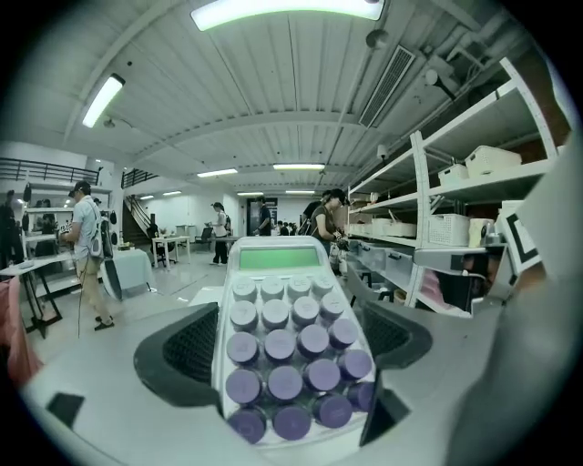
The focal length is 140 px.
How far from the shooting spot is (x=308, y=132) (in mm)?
2296

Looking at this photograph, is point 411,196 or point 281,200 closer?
point 411,196

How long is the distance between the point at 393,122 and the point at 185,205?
6755 millimetres

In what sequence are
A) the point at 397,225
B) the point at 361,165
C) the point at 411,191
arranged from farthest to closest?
the point at 361,165 → the point at 411,191 → the point at 397,225

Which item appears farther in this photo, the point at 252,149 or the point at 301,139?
the point at 252,149

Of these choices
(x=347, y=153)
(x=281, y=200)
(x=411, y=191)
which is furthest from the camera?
(x=281, y=200)

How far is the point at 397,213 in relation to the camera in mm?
2029

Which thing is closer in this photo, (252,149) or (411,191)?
(411,191)

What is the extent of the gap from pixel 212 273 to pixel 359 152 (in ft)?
14.933

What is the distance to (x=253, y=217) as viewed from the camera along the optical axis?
4.931 metres

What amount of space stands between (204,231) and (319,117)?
488.0 centimetres

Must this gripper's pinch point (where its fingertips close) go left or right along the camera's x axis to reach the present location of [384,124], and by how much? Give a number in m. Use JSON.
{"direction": "right", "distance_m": 1.330}

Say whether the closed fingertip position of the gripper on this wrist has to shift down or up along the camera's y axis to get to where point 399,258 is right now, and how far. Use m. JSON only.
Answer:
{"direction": "down", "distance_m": 0.181}

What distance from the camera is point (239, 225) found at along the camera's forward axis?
4881 millimetres

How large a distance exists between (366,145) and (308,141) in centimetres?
128.7

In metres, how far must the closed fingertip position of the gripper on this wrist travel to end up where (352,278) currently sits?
1.225

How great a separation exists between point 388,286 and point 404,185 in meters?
1.635

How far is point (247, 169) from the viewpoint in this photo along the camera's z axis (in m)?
3.976

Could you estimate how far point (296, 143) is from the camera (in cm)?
271.5

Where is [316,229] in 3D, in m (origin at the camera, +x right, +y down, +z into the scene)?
(0.307, -0.051, 1.555)

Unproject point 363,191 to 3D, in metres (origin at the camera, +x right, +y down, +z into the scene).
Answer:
(1.530, -0.883, 2.573)

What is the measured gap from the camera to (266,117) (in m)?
1.773

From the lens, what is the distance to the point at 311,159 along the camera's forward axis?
11.459 feet

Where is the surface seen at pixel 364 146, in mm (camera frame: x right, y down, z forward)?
(1674, -1951, 2544)

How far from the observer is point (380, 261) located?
4.877 feet

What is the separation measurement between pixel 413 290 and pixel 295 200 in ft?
13.909

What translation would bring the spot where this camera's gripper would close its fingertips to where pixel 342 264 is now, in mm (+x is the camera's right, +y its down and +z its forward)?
(1073, 572, 2598)
